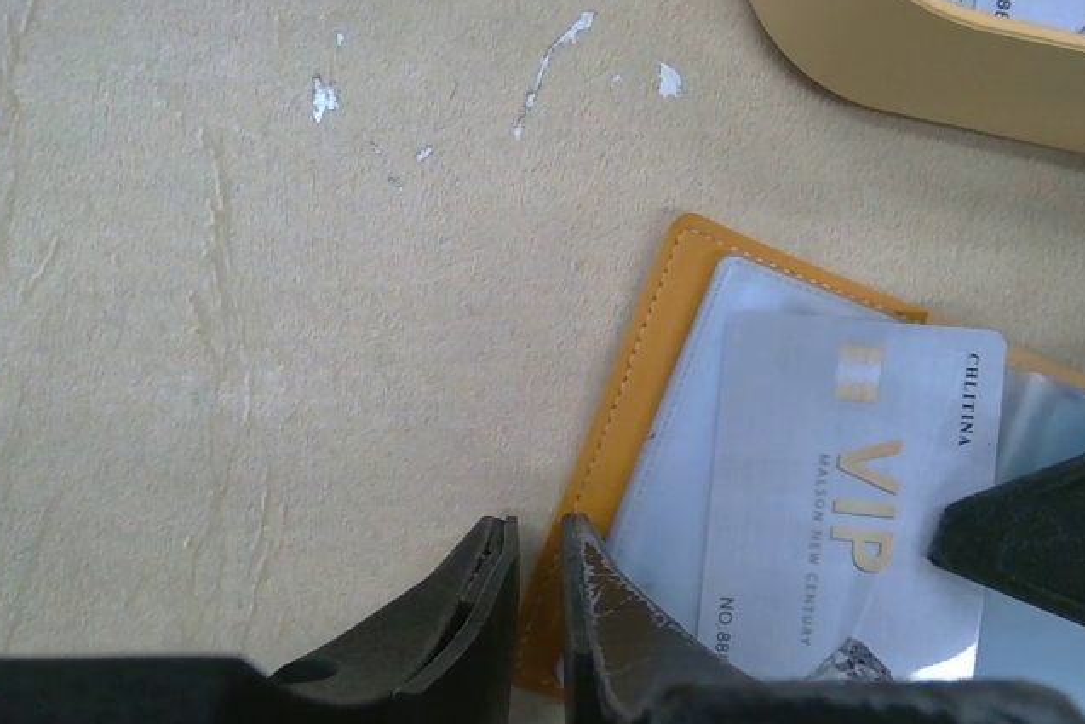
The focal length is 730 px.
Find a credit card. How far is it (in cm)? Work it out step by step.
Position in the image: (859, 414)
Endpoints: (710, 489), (941, 510)
Apparent size = √((941 - 710)² + (510 - 489)²) = 232 px
True size ≈ 4.5 cm
Depth = focal length · true size / apparent size = 730 · 4.5 / 232 = 14.2 cm
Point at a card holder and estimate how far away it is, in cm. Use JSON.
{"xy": [723, 275], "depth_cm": 15.3}
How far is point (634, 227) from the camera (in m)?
0.153
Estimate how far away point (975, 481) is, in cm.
14.2
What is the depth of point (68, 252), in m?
0.143
